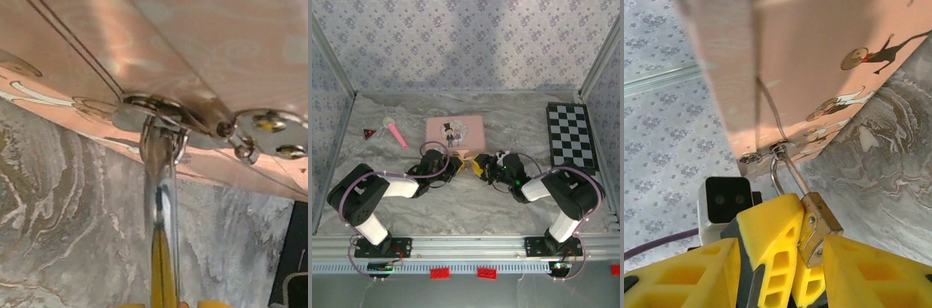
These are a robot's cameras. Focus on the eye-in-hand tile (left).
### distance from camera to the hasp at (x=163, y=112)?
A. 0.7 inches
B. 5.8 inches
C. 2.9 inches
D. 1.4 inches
C

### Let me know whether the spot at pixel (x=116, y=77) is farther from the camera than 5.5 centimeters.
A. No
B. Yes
B

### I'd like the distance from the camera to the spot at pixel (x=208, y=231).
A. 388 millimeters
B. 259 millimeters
B

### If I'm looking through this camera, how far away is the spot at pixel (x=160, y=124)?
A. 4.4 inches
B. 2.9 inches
B

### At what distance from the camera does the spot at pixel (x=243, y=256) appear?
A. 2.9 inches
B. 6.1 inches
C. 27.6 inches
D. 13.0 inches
D

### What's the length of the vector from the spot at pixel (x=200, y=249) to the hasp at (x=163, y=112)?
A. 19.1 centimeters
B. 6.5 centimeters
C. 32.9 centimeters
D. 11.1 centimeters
A

